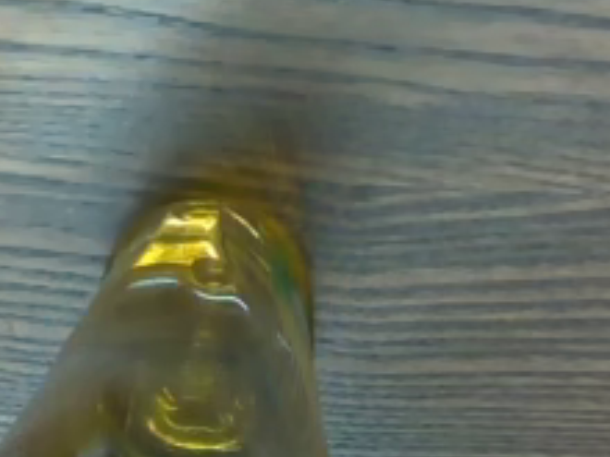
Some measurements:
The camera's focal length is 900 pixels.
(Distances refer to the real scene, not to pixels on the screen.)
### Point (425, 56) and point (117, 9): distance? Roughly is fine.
6 cm

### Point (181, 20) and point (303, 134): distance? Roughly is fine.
4 cm

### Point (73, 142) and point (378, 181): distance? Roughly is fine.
7 cm

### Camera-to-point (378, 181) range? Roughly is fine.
20 cm

